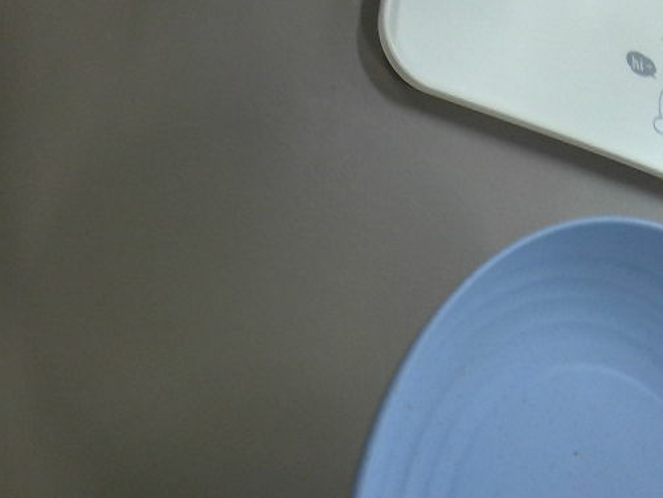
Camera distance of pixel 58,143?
26.0 centimetres.
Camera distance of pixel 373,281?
31.9 centimetres.
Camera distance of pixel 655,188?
42.1 centimetres.
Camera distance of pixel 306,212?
30.7 centimetres.
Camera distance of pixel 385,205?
32.8 centimetres.
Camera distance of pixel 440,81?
34.9 centimetres.
